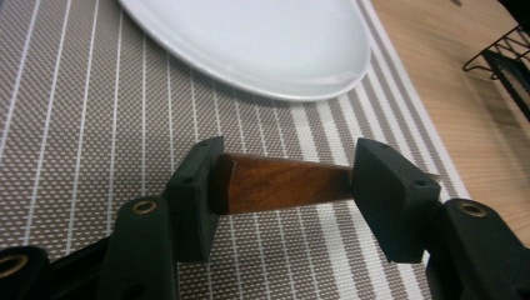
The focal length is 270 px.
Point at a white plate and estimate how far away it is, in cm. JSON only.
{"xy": [284, 48], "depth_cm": 20.3}
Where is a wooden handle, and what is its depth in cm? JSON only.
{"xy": [245, 195], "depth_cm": 9.0}
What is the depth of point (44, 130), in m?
0.114
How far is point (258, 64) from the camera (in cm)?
18.3
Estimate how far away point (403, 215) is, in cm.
7.5
